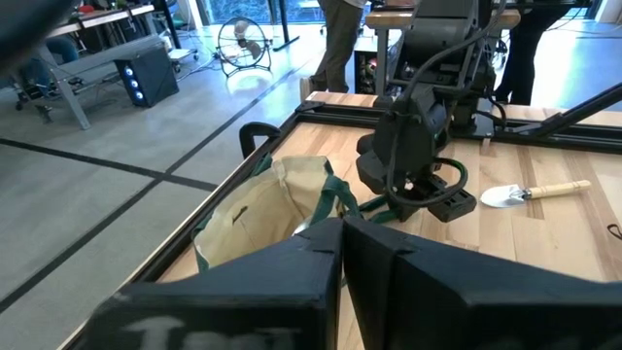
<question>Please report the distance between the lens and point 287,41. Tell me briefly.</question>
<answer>Point 287,41 has a depth from the camera of 174.3 in.</answer>
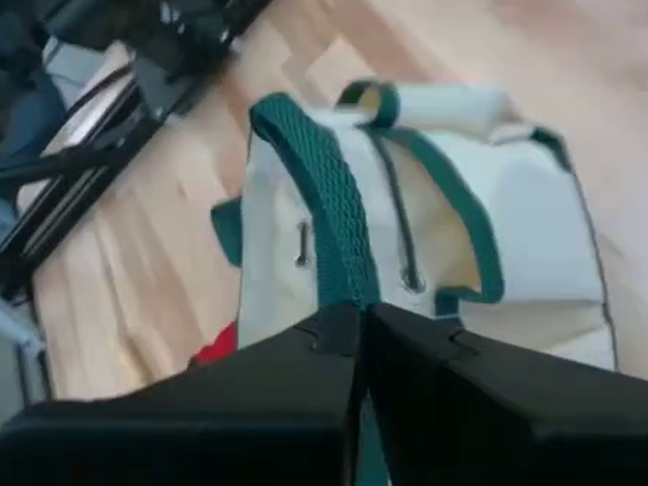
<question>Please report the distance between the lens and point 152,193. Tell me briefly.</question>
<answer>Point 152,193 has a depth from the camera of 20.5 in.</answer>
